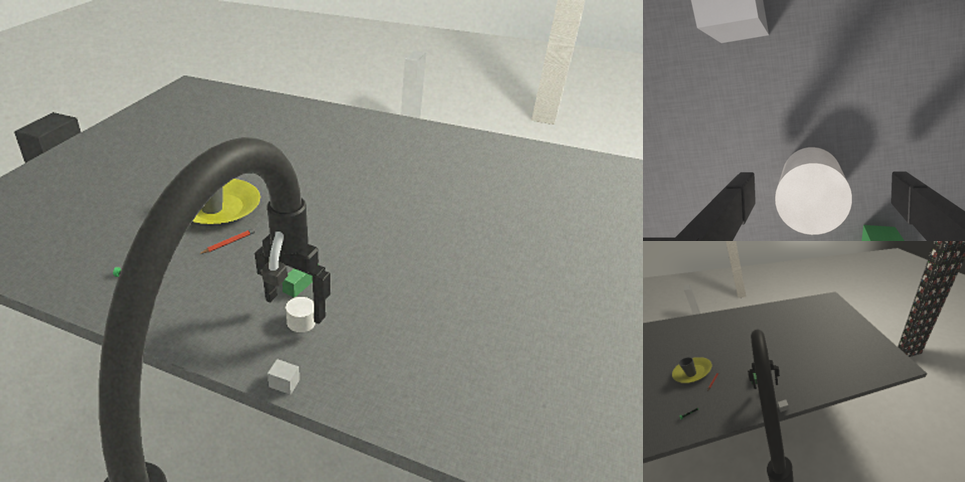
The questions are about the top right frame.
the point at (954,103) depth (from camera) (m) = 0.148
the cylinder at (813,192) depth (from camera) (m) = 0.120
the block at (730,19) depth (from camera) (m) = 0.111
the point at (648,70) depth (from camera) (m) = 0.148
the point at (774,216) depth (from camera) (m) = 0.164
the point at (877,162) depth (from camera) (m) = 0.156
